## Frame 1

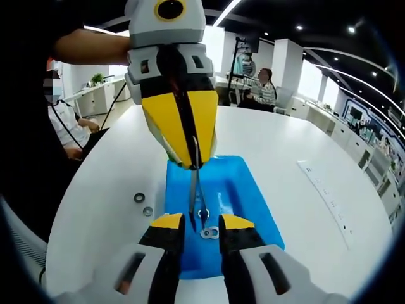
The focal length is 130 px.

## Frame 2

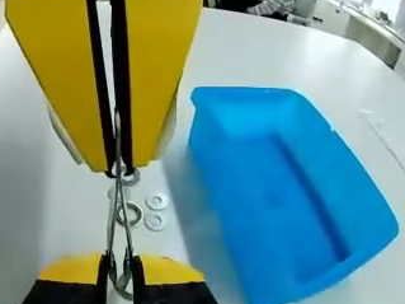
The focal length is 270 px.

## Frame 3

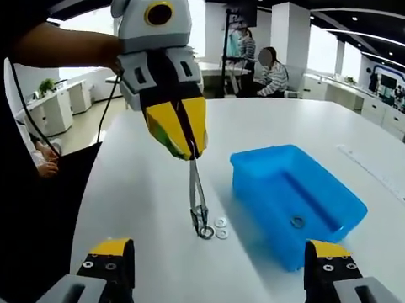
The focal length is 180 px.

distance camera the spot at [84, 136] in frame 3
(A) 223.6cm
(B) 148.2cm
A

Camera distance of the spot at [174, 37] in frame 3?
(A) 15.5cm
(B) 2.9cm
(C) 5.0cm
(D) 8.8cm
A

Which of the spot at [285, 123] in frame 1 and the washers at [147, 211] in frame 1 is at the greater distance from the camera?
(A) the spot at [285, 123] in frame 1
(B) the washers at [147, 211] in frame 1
A

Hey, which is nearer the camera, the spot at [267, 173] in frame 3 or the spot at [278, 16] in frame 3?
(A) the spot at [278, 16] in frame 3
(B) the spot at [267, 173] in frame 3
B

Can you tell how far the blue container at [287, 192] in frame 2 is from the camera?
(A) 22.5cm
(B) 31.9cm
A

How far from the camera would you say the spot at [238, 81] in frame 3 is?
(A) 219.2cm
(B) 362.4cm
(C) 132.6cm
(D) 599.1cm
A

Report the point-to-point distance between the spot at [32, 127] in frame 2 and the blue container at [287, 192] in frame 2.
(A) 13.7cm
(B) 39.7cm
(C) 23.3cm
C

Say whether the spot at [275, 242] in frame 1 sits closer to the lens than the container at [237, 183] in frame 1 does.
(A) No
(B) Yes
B

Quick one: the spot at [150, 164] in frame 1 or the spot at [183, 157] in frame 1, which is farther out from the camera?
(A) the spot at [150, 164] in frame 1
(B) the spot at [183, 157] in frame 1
A

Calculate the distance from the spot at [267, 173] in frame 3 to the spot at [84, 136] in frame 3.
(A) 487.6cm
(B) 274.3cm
B

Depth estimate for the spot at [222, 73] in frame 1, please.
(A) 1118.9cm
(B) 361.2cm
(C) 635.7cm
B

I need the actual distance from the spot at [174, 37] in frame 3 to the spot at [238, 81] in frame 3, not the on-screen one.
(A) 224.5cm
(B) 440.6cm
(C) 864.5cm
A

